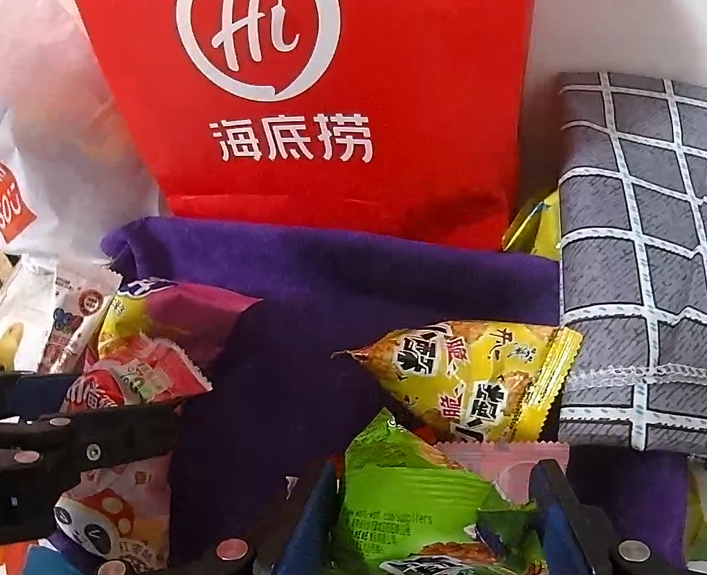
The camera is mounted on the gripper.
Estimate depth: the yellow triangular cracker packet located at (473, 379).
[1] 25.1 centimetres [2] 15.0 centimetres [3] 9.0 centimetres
[2] 15.0 centimetres
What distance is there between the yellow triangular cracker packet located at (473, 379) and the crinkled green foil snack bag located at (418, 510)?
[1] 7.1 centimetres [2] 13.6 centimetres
[1] 7.1 centimetres
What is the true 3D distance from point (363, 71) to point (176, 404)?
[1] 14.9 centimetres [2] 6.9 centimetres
[1] 14.9 centimetres
